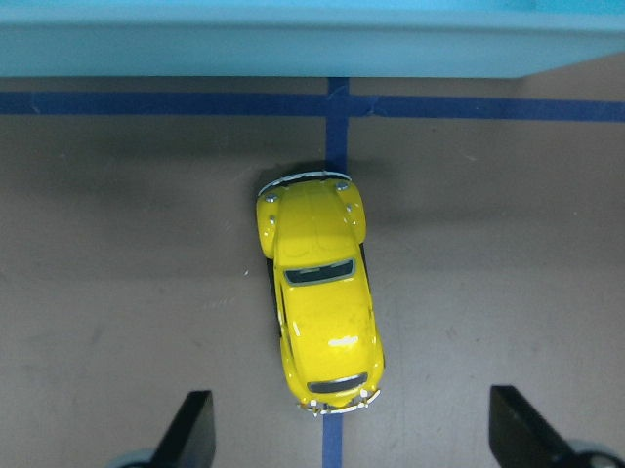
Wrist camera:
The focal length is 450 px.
Compute the real length of the yellow beetle car.
0.112 m
At what distance from the camera does the yellow beetle car appear?
0.195 m
Does the yellow beetle car surpass 0.023 m in width? Answer yes or no.
Yes
